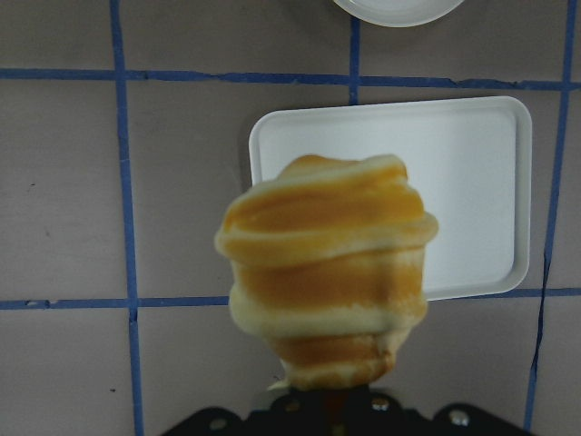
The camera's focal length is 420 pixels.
estimated depth of the point at (x=164, y=411): 49 cm
the point at (x=558, y=225) → the point at (x=164, y=411) length: 50 cm
d(the point at (x=47, y=24), the point at (x=60, y=154)): 13 cm
the point at (x=341, y=100) camera distance: 44 cm
the point at (x=356, y=92) camera range: 44 cm
